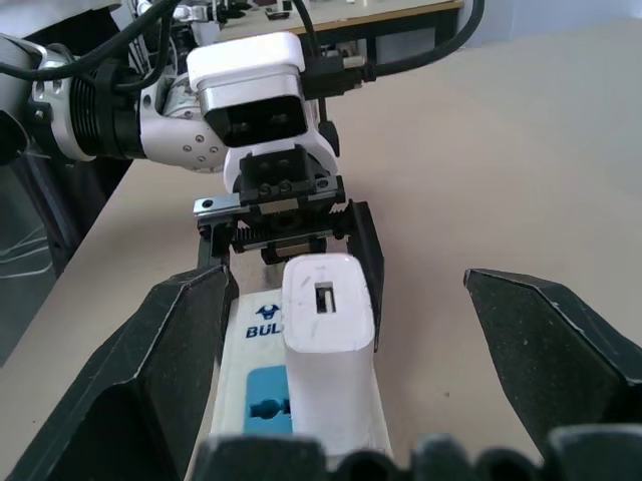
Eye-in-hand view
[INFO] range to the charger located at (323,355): 11.3cm.
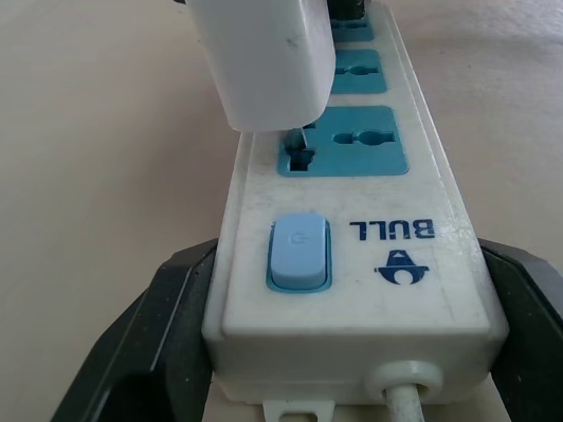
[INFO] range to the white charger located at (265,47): 8.2cm.
